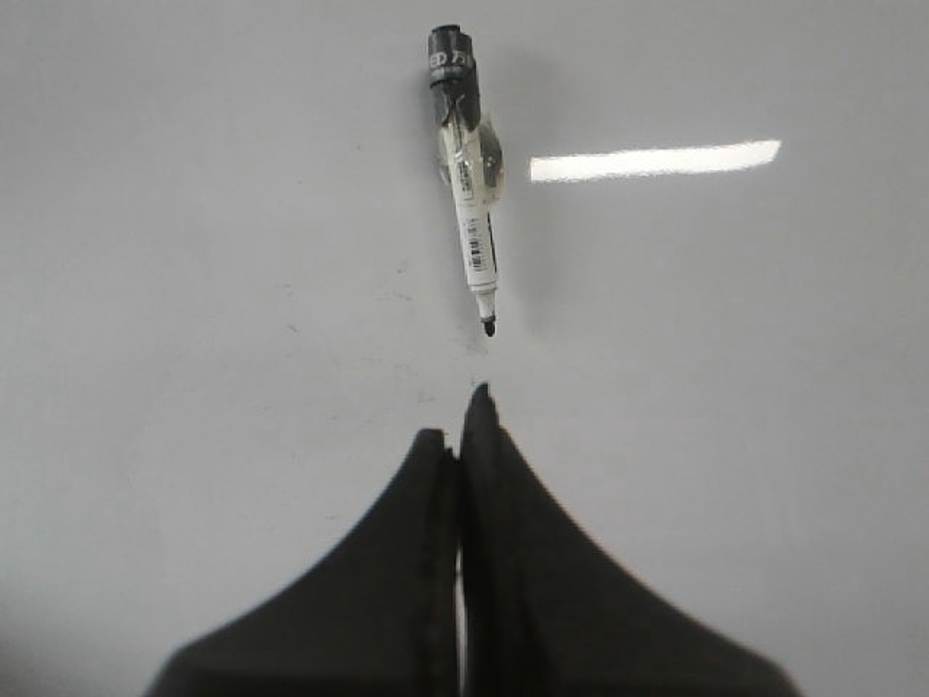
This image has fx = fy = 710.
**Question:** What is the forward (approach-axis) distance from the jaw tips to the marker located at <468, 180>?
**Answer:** 22.1 cm

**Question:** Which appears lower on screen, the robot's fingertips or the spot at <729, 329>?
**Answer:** The robot's fingertips

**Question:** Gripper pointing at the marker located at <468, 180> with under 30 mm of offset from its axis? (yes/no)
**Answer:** Yes

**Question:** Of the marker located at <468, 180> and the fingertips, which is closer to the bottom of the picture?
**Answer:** The fingertips

